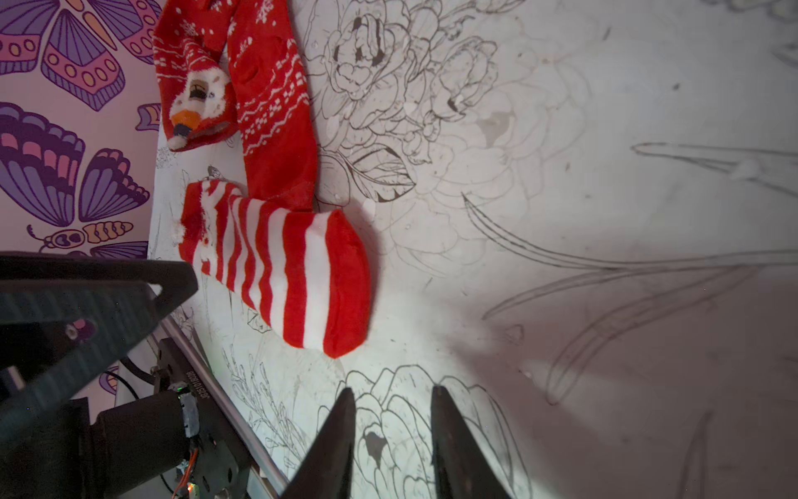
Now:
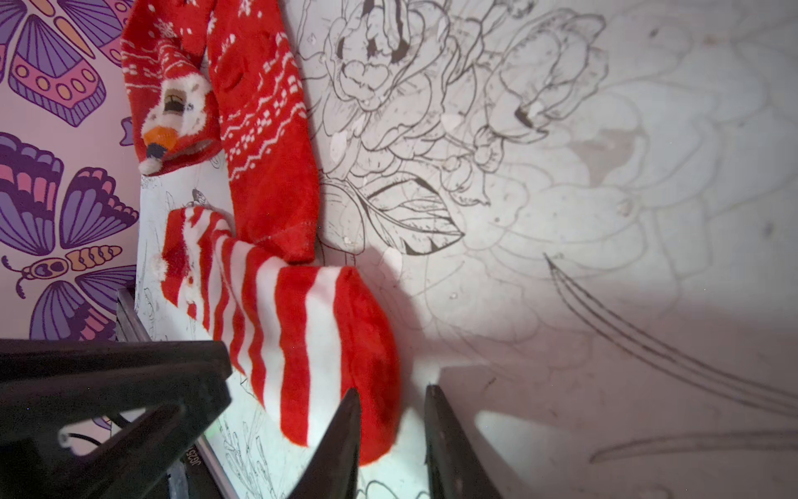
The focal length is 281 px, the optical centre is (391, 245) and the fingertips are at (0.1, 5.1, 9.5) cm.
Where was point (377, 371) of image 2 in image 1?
[355, 281]
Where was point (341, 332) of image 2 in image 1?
[330, 256]
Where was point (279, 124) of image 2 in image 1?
[287, 109]
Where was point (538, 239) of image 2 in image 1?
[458, 183]
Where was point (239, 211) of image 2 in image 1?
[252, 178]
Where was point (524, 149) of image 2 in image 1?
[452, 125]
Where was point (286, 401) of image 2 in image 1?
[288, 314]
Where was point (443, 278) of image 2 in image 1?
[401, 216]
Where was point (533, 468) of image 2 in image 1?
[453, 331]
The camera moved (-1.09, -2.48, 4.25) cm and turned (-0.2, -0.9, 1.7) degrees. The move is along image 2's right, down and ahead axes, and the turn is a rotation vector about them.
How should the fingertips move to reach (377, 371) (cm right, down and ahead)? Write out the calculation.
Match in image 1: (355, 281)
Lens distortion: small
Corrected for the turn = (355, 281) rotated by (0.2, 0.9, -1.7) degrees = (361, 281)
Parallax in y = 281 - 371 = -90 px
Pixels from centre = 281 - 245 = 36 px
Depth = (focal length * move down - pixels from centre * move ahead) / parallax = (281 * (-2.48) - 36 * 4.25) / (-90) = (-696.88 - 153) / (-90) = -849.88 / (-90) = 9.4 cm
Right of the camera: about -0.5 cm
Down from the camera: about 4.0 cm
From the fingertips = (right, down, depth) - fingertips = (-0.5, 4.0, 9.4) - (0.1, 5.1, 9.5) = (-0.6, -1.1, -0.1) cm
Is that point where the fingertips would close? maybe
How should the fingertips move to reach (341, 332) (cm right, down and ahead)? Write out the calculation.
Match in image 1: (330, 256)
Lens distortion: small
Corrected for the turn = (330, 256) rotated by (0.2, 0.9, -1.7) degrees = (335, 257)
Parallax in y = 257 - 332 = -75 px
Pixels from centre = 257 - 245 = 12 px
Depth = (focal length * move down - pixels from centre * move ahead) / parallax = (281 * (-2.48) - 12 * 4.25) / (-75) = (-696.88 - 51) / (-75) = -747.88 / (-75) = 10.0 cm
Right of the camera: about -1.8 cm
Down from the camera: about 2.9 cm
From the fingertips = (right, down, depth) - fingertips = (-1.8, 2.9, 10.0) - (0.1, 5.1, 9.5) = (-1.9, -2.2, 0.5) cm
Is that point where the fingertips would close? maybe
